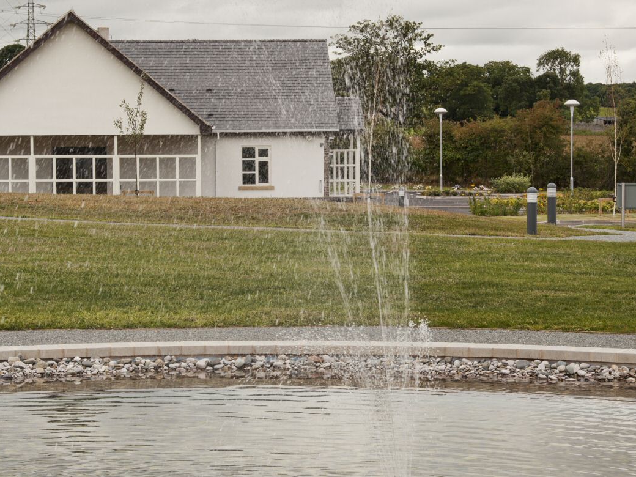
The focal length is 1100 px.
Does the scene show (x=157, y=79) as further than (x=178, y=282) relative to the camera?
Yes

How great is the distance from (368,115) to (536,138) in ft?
28.6

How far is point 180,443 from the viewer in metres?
7.64

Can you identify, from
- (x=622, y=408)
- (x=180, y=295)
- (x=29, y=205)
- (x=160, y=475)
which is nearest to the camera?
(x=160, y=475)

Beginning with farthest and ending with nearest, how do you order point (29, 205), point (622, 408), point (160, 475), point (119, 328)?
point (29, 205) → point (119, 328) → point (622, 408) → point (160, 475)

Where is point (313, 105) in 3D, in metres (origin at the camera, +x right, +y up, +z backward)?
(-0.18, 4.95, -41.03)

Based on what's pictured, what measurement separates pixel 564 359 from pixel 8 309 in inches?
247

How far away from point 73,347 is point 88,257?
798 centimetres

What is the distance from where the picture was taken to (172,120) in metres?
38.3

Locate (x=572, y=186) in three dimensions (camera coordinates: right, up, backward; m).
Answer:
(10.39, 2.13, -46.42)

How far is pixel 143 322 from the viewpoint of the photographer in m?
11.5

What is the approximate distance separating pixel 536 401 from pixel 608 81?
155 feet

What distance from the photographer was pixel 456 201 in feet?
155

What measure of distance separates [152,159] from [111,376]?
31.0 meters

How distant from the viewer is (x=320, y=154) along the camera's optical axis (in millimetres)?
40583

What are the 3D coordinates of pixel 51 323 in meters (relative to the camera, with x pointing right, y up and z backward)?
(-2.83, -0.90, -11.44)

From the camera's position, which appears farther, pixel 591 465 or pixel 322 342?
pixel 322 342

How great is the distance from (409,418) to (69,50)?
31.8m

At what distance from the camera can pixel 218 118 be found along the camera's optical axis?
4027 centimetres

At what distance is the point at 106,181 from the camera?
38.6 m

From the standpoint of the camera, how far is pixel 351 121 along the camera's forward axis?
46336 millimetres

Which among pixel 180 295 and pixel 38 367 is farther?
pixel 180 295

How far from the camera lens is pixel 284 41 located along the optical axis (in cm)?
4374
